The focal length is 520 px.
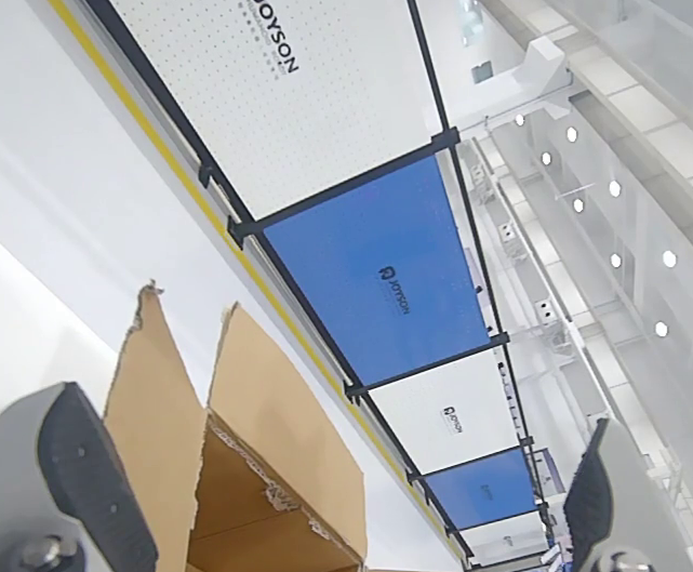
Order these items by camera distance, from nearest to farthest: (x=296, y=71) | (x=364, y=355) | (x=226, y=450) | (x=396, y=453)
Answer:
(x=226, y=450) → (x=296, y=71) → (x=364, y=355) → (x=396, y=453)

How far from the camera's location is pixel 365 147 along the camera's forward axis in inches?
99.40

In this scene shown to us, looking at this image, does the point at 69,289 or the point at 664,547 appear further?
the point at 69,289

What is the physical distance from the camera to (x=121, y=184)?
6.240 feet

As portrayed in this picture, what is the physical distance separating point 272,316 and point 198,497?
2373 mm

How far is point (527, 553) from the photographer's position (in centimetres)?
518.7

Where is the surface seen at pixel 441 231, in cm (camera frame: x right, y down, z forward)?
(50.1, -27.2, 283.2)

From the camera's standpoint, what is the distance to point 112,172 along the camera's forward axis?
1880 millimetres

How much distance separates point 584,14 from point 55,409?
28.944ft

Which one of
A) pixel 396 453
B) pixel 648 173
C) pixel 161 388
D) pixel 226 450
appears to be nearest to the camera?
pixel 161 388

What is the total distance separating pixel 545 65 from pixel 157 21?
6.615m

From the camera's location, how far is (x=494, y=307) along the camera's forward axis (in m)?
3.177

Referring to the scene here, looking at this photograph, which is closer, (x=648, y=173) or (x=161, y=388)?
(x=161, y=388)

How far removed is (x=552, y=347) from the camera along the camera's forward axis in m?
6.484

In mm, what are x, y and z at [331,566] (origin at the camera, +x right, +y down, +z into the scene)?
(-16, 300, 511)

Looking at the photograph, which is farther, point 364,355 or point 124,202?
point 364,355

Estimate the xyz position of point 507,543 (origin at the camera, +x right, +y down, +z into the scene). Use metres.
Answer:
(1.768, 2.766, 5.170)

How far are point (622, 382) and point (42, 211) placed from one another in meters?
6.977

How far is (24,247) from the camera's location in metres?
1.339

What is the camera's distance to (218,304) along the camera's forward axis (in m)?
2.252

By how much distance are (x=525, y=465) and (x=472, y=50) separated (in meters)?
6.343

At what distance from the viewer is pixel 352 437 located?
3317 mm

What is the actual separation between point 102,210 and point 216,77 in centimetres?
86.7
